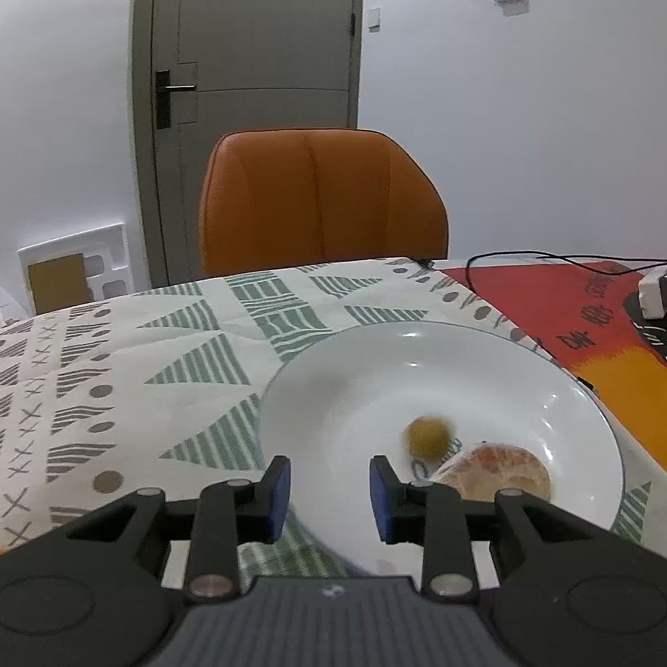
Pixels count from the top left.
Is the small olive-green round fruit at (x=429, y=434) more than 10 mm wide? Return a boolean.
true
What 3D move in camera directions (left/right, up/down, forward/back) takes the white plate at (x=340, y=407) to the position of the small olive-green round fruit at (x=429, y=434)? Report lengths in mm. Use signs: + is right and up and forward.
[49, -13, -28]
